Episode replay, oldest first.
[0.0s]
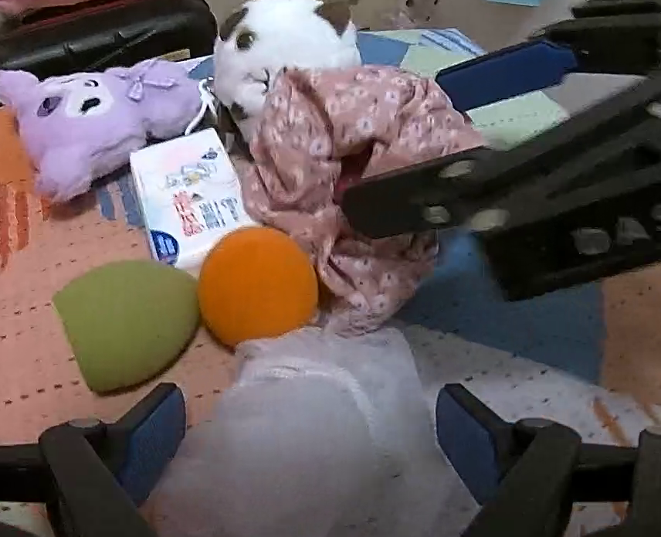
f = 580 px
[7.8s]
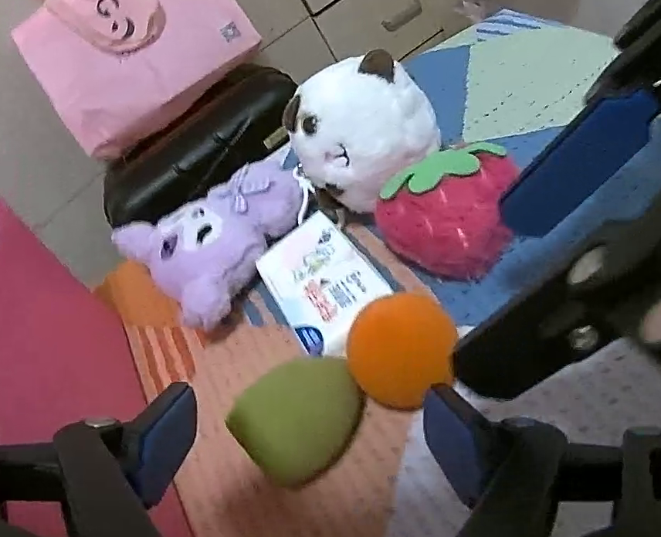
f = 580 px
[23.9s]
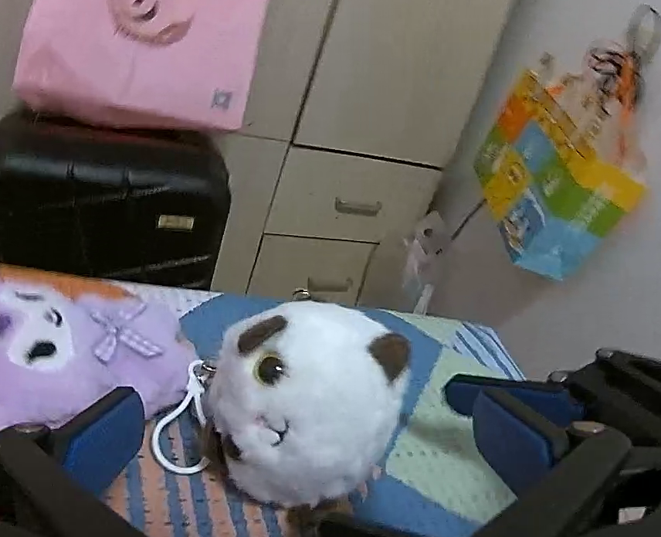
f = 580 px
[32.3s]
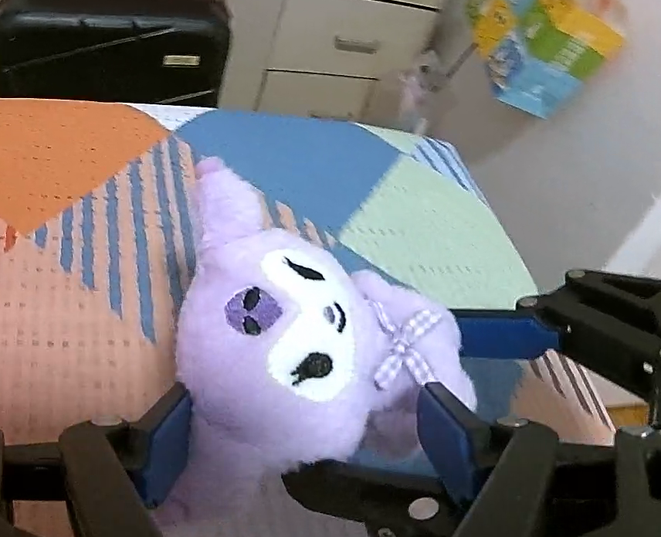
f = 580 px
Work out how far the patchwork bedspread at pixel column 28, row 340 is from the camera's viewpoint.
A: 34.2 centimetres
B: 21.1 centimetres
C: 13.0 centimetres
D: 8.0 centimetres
B

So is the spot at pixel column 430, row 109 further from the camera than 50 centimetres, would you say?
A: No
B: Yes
B

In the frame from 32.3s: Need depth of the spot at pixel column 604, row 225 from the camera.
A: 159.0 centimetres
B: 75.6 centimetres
B

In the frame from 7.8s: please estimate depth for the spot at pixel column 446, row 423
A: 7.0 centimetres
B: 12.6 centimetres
B

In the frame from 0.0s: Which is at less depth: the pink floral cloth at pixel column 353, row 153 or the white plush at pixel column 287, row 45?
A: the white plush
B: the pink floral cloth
B

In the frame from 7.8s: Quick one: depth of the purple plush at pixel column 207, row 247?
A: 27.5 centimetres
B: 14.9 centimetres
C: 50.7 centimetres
A

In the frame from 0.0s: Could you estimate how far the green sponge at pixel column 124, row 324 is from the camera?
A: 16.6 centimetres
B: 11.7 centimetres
A

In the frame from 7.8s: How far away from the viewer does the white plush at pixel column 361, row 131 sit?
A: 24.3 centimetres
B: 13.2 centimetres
A

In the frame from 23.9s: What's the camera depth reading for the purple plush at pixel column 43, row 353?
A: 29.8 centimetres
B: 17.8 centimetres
B

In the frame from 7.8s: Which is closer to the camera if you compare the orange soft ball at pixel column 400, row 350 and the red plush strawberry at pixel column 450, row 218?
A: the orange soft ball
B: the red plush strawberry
A

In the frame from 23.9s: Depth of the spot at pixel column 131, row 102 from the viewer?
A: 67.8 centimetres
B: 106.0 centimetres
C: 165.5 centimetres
A

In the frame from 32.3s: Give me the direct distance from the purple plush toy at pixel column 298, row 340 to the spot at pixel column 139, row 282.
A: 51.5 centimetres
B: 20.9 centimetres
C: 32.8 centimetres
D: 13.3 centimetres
D

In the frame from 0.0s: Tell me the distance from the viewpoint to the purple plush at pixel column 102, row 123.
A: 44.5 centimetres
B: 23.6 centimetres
B

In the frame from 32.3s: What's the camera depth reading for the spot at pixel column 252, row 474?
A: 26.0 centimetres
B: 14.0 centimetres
B

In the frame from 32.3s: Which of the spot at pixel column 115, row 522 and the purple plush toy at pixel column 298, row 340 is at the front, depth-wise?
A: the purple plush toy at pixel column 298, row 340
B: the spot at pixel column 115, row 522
B

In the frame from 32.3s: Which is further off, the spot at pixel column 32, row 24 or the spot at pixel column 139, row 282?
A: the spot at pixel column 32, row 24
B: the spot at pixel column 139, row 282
A

